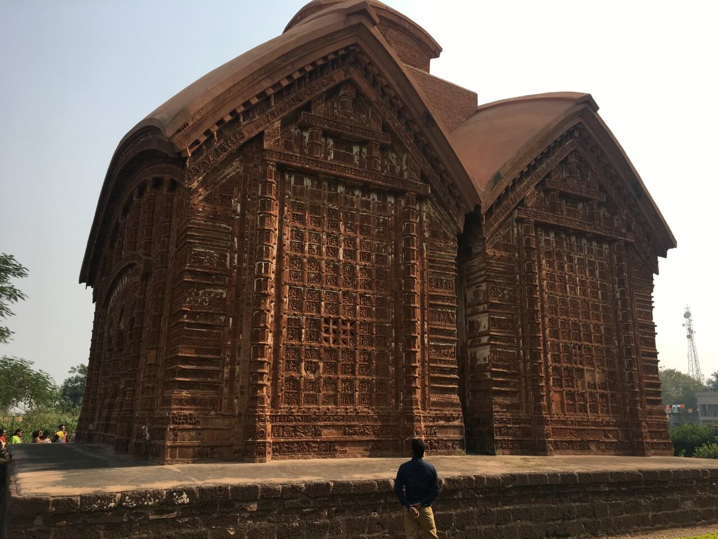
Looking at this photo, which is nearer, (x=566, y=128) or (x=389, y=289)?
(x=389, y=289)

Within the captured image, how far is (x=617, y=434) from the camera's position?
40.3ft

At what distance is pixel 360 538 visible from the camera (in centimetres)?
641

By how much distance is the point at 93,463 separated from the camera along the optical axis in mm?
7781

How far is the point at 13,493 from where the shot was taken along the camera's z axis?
5180 mm

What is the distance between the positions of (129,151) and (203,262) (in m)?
3.83

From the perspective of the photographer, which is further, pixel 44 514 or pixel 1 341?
pixel 1 341

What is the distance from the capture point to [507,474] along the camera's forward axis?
24.4 ft

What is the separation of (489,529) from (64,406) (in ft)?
183

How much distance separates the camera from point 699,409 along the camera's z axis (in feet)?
233

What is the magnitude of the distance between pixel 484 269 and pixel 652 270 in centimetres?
554

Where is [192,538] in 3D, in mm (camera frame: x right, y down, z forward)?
(-1691, 2730, 5605)

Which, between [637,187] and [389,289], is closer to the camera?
[389,289]

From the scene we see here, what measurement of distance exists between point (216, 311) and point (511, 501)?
200 inches

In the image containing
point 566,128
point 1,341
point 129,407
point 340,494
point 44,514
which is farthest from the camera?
point 1,341

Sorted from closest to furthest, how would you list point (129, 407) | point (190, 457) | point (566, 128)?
point (190, 457), point (129, 407), point (566, 128)

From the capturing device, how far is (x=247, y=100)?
941cm

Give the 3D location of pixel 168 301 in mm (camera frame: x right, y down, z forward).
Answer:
(-3170, 535, 9148)

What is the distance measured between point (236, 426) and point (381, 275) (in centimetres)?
379

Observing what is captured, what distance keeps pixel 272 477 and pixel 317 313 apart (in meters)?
3.53

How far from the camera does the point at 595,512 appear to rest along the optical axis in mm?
8109

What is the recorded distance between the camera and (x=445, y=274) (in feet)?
36.0

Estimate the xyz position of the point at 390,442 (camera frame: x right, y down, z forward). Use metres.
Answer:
(0.55, 2.99, 9.54)
